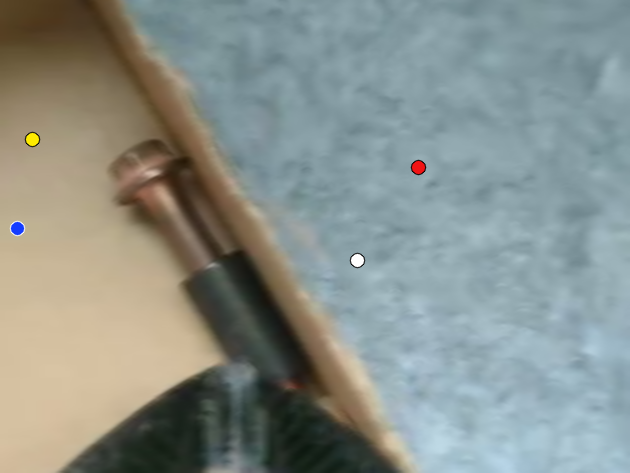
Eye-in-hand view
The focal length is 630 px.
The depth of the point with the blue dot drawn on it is 16.8 cm.
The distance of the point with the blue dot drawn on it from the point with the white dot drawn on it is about 9.2 cm.
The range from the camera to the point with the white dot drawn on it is 16.9 cm.
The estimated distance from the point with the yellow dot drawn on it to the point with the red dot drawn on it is 10.3 cm.
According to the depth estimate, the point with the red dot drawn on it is 16.7 cm from the camera.
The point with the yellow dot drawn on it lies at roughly 16.7 cm from the camera.
